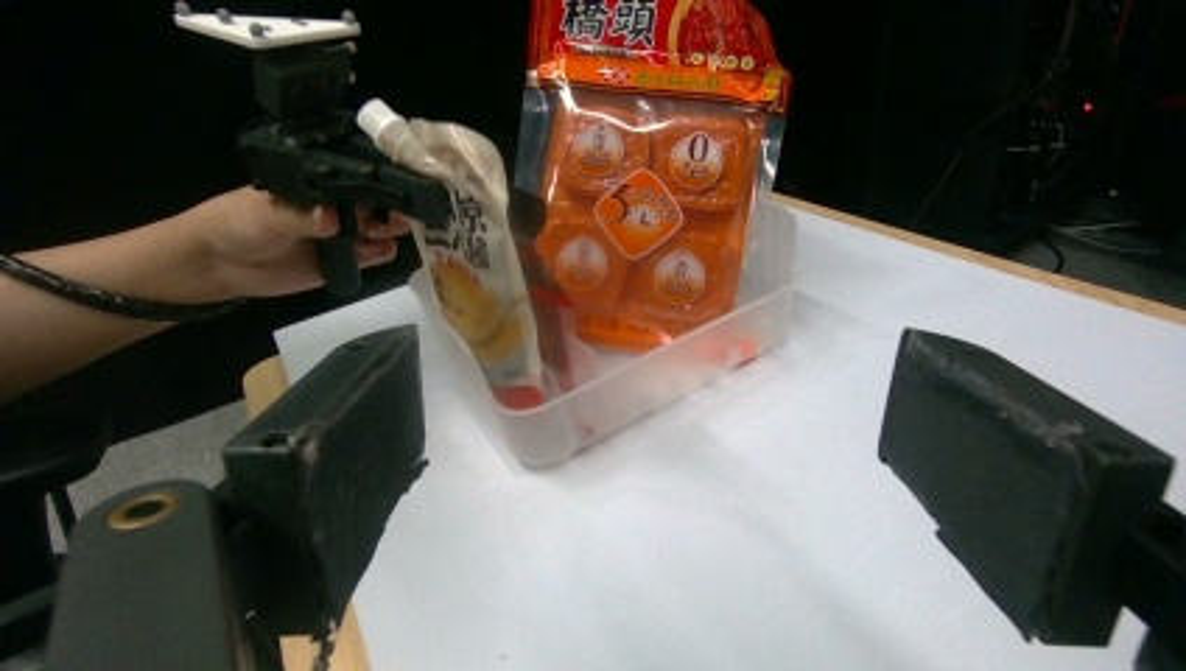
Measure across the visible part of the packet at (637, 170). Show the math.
Actual size ≈ 17.9 cm
Edge pixels: (517, 159), (770, 184)
Size in the image = √((770 - 517)² + (184 - 159)²) = 254 px
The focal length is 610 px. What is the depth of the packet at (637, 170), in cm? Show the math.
Depth = focal length × actual size / size in the image = 610 × 17.9 / 254 = 43.0 cm
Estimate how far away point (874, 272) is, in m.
0.494
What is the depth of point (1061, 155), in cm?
165.1
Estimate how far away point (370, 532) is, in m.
0.072
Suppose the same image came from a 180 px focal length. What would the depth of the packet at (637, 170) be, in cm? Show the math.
Depth = focal length × actual size / size in the image = 180 × 17.9 / 254 = 12.7 cm
